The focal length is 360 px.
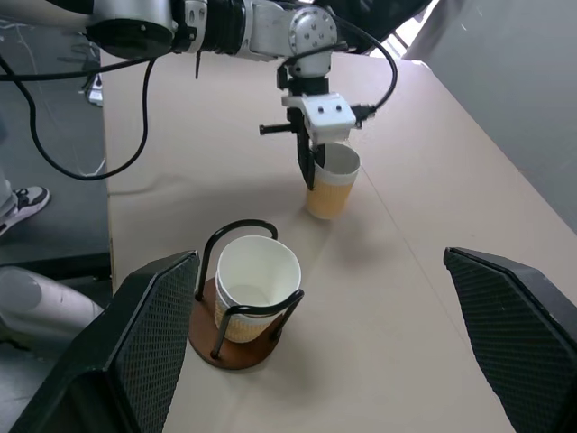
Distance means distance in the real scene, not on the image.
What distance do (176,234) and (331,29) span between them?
0.953ft

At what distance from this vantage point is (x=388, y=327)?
43.5cm

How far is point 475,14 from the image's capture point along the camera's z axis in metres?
0.91

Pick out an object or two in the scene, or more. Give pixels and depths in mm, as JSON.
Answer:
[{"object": "tan paper cup", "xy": [333, 183], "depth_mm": 444}]

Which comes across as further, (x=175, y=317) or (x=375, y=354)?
(x=375, y=354)

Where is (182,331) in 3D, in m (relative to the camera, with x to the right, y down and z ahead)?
(-0.026, 0.029, 0.090)

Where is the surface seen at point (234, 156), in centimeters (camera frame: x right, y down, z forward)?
(-7.4, -9.1, 53.8)

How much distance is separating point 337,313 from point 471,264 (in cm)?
35.2

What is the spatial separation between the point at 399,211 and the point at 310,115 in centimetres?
28.4

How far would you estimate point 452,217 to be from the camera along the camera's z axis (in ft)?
1.97

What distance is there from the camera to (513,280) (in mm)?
76

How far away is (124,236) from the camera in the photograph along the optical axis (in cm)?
40.8

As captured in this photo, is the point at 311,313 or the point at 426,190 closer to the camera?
the point at 311,313

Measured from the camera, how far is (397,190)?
0.60 meters

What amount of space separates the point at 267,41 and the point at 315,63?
0.186ft

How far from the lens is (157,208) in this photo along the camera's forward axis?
444 mm

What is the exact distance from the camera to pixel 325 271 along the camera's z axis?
459 millimetres
